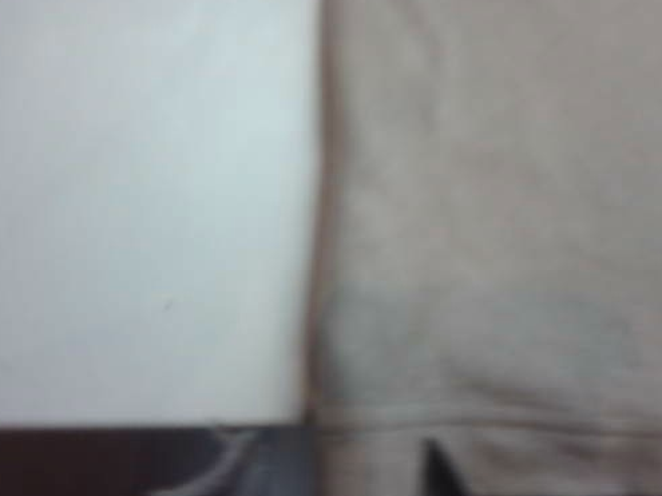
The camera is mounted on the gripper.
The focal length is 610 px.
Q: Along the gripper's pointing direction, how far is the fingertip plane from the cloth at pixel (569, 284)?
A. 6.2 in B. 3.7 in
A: B
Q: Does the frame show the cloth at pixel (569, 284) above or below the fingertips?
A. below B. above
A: B
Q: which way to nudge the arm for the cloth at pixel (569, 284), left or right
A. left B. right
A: B
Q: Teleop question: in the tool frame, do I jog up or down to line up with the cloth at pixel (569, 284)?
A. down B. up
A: A
